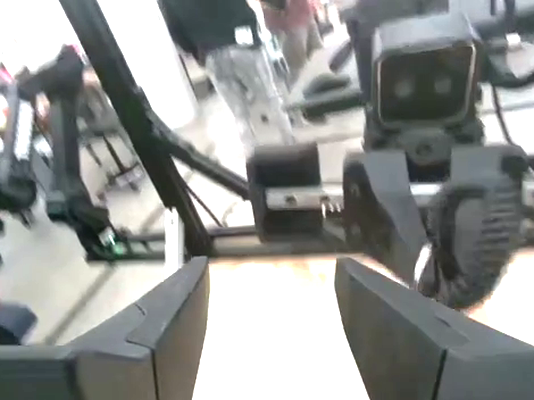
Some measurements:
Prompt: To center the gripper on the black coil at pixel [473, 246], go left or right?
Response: right

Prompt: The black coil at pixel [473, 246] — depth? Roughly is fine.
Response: about 13 centimetres

